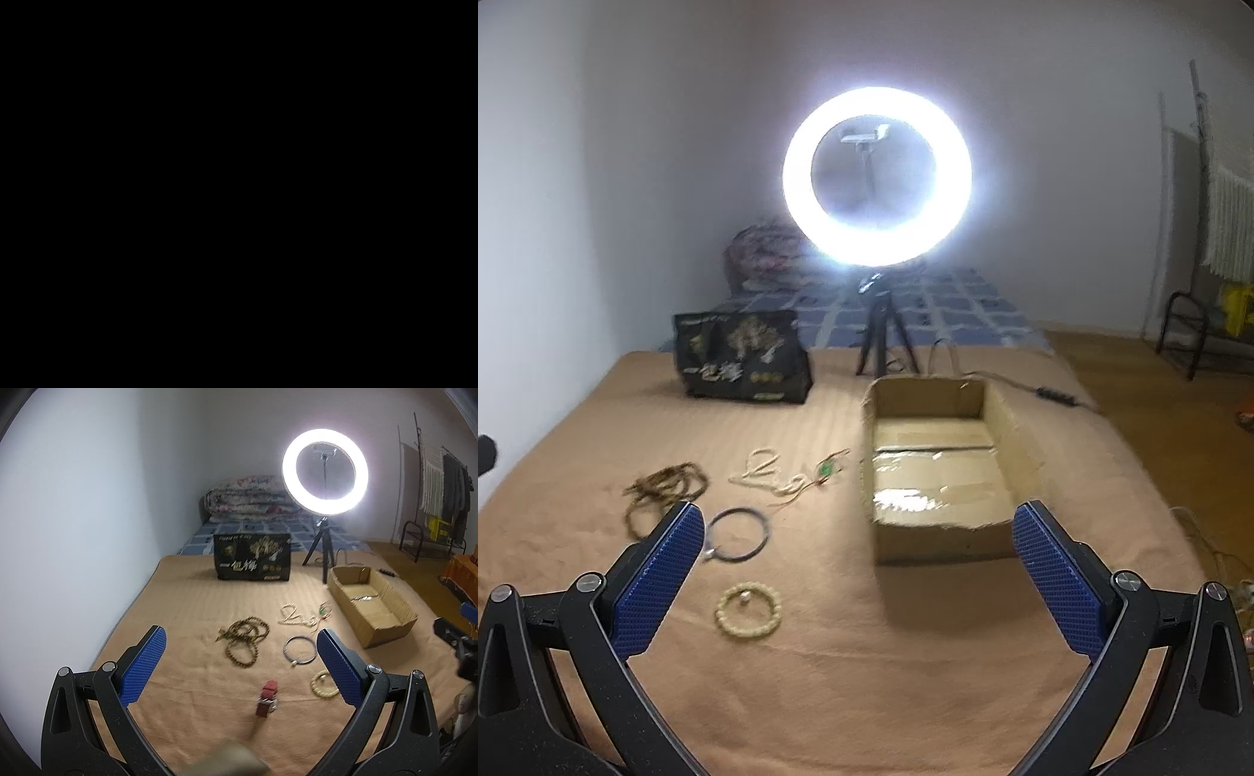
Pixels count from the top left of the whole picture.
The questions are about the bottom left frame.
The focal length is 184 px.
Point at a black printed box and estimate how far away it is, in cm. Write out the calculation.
Pixel: (252, 557)
Endpoints: (213, 556), (291, 556)
Size in the image = 291 - 213 = 78 px
Actual size: about 23.4 cm
Depth = focal length * actual size / size in the image = 184 * 23.4 / 78 = 55.2 cm
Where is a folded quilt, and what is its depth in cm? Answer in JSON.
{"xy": [247, 497], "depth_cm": 118.6}
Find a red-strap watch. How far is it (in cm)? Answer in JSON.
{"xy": [267, 699], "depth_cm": 21.5}
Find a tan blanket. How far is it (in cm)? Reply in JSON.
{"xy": [185, 603], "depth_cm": 48.6}
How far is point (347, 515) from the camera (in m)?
1.65
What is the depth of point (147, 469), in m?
0.54
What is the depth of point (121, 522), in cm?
44.4
